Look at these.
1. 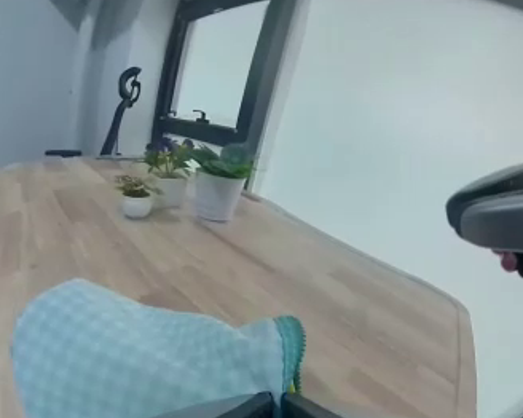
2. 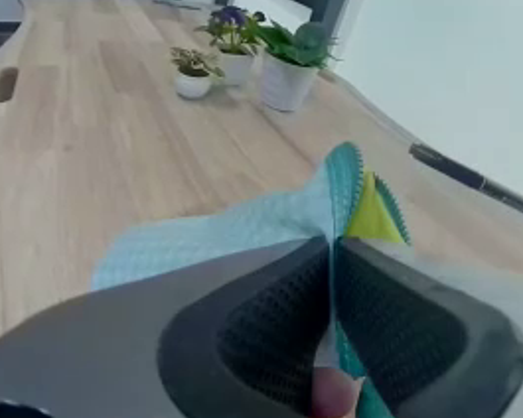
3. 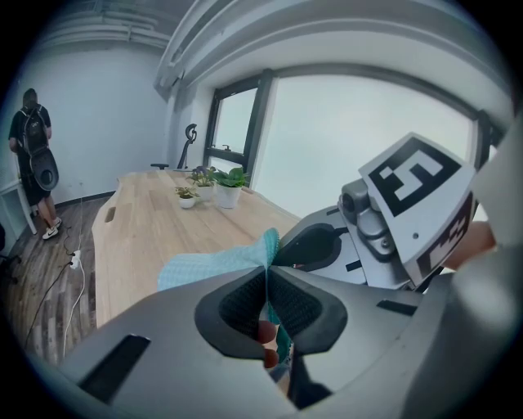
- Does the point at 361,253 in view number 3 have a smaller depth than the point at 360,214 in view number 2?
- Yes.
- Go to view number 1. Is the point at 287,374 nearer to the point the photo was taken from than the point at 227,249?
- Yes.
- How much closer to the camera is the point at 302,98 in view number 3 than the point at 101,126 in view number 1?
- 39.6 inches.
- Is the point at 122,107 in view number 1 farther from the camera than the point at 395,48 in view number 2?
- Yes.
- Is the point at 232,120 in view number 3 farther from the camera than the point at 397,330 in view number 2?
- Yes.
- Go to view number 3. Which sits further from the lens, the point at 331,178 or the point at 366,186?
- The point at 331,178.
